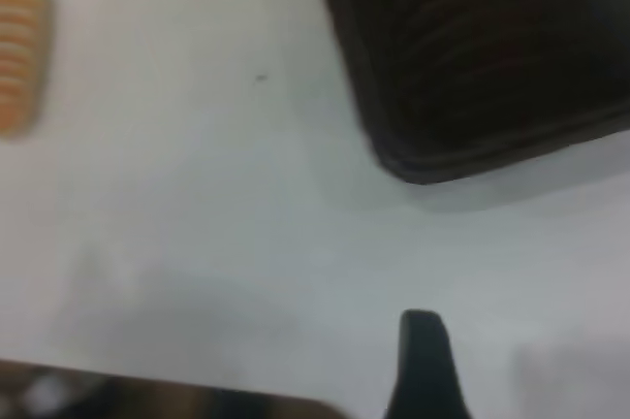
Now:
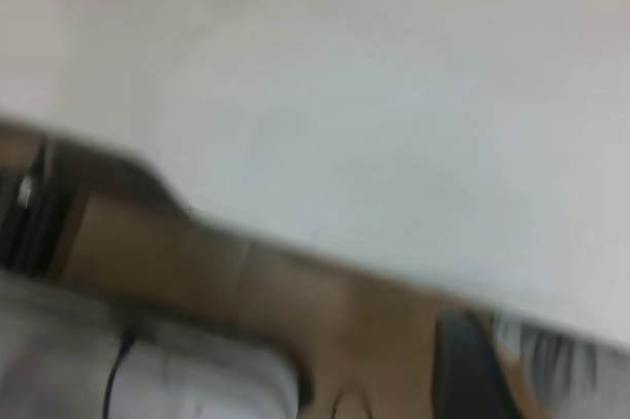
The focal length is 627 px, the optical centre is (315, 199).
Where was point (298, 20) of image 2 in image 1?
[424, 240]
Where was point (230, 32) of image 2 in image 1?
[366, 265]
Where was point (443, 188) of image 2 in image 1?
[611, 378]
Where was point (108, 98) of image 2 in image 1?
[275, 346]
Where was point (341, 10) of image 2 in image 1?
[461, 223]
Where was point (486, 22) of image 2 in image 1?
[608, 203]
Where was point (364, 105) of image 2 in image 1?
[506, 308]
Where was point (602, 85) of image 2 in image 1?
out of view
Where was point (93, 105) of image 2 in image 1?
[264, 355]
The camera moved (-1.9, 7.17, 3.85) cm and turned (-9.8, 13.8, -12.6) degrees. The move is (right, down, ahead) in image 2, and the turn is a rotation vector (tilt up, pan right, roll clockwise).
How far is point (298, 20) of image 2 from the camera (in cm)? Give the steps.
Same point in image 1: (424, 240)
Lens distortion: small
With the camera's turn undone = (424, 240) rotated by (9.8, -13.8, 12.6) degrees = (273, 139)
Shift in y = 139 - 20 = 119 px
Pixels from centre = 139 - 199 = -60 px
Depth = (focal length * move down - pixels from centre * move ahead) / shift = (627 * 7.17 - (-60) * 3.85) / 119 = (4495.59 - (-231)) / 119 = 4726.59 / 119 = 39.7 cm
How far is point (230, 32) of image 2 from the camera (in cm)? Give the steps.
Same point in image 1: (366, 265)
Lens distortion: small
With the camera's turn undone = (366, 265) rotated by (9.8, -13.8, 12.6) degrees = (211, 151)
Shift in y = 151 - 32 = 119 px
Pixels from centre = 151 - 199 = -48 px
Depth = (focal length * move down - pixels from centre * move ahead) / shift = (627 * 7.17 - (-48) * 3.85) / 119 = (4495.59 - (-184.8)) / 119 = 4680.39 / 119 = 39.3 cm
